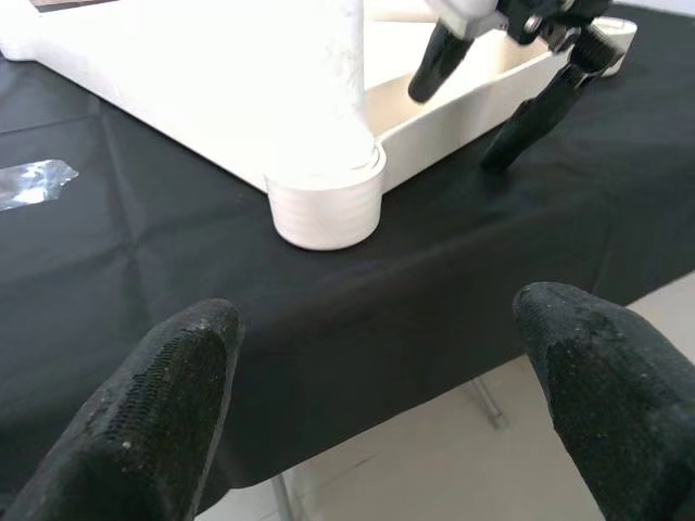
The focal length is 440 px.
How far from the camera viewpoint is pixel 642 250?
321mm

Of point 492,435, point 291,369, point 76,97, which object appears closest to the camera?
point 291,369

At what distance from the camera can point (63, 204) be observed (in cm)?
29.6

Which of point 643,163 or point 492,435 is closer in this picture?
point 643,163

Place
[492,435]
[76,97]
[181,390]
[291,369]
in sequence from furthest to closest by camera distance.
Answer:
[492,435] → [76,97] → [291,369] → [181,390]

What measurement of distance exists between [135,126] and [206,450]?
372mm

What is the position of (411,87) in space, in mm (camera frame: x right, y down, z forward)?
(42, -118, 296)

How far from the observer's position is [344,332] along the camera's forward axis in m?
0.240

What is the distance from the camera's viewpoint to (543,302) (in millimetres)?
91

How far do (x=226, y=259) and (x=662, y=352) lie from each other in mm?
220

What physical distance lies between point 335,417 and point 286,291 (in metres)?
0.091

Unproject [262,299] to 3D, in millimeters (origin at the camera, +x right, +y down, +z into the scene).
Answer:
(-45, 20, 230)

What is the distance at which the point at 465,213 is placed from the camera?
10.80 inches

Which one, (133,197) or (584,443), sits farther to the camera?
(133,197)

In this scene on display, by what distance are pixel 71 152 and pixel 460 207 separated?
0.305 metres

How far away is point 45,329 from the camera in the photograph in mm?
217

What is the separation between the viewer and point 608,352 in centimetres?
7.0

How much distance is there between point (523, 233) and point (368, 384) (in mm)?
131

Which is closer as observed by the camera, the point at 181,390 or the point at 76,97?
the point at 181,390

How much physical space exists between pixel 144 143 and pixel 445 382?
0.296 metres

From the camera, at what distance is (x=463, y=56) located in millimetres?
265

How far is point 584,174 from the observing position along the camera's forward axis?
30.1 cm

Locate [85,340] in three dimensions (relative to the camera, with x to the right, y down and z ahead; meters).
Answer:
(-0.127, 0.038, 0.212)
